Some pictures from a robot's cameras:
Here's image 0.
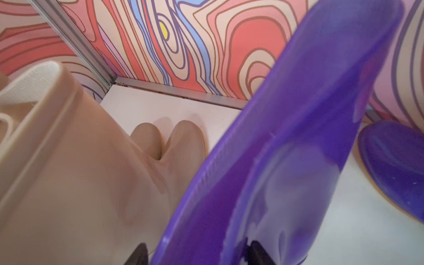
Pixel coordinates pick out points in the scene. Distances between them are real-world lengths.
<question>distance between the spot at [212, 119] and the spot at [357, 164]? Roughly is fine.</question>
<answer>approximately 251 millimetres</answer>
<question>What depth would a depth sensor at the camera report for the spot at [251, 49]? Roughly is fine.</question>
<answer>approximately 344 millimetres</answer>
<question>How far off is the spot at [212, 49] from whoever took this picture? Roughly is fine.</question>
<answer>approximately 375 millimetres</answer>
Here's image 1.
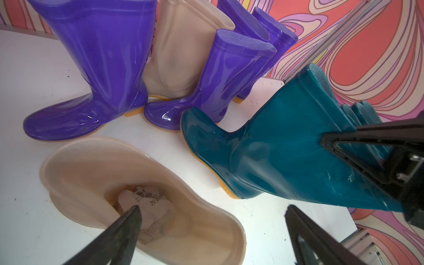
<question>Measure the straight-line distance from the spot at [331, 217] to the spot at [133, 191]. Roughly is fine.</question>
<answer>approximately 683 millimetres</answer>
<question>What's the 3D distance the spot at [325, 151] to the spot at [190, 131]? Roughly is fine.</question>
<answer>approximately 244 millimetres</answer>
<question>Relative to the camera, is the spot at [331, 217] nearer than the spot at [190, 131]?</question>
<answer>no</answer>
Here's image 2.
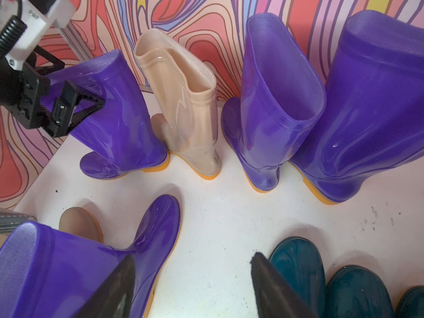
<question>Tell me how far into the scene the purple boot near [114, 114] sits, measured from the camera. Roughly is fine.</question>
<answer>approximately 299 millimetres</answer>
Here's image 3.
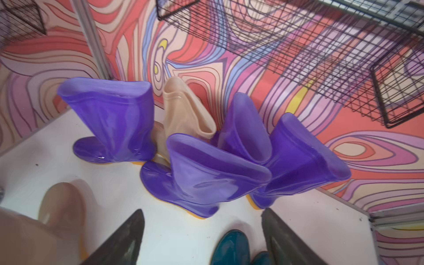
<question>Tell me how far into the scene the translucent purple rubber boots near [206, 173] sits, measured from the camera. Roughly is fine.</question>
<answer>approximately 239 millimetres</answer>
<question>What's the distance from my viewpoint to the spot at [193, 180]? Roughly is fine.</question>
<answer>approximately 267 millimetres</answer>
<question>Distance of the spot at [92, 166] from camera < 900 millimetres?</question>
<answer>yes</answer>
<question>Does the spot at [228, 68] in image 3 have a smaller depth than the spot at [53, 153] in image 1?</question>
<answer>no</answer>
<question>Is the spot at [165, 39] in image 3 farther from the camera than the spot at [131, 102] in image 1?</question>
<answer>yes</answer>
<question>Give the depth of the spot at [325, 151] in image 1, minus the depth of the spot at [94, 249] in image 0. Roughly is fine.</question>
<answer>34 millimetres</answer>
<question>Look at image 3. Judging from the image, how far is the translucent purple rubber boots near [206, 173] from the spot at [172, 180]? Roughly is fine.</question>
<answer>approximately 172 millimetres</answer>
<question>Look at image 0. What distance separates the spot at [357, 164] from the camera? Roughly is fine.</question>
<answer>approximately 309 millimetres</answer>
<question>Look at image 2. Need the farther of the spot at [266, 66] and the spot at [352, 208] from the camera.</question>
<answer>the spot at [352, 208]</answer>
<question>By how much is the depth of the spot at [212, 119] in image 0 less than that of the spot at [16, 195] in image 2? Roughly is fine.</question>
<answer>125 millimetres</answer>
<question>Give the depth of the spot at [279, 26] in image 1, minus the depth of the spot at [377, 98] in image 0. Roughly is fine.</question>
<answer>98 millimetres</answer>
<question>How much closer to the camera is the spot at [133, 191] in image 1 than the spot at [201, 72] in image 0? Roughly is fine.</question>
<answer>210 millimetres</answer>
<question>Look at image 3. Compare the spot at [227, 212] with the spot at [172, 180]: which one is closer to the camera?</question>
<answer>the spot at [172, 180]</answer>
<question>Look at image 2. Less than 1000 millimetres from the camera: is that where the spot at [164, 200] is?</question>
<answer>yes</answer>
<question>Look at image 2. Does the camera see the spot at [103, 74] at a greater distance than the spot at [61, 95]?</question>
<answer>yes</answer>
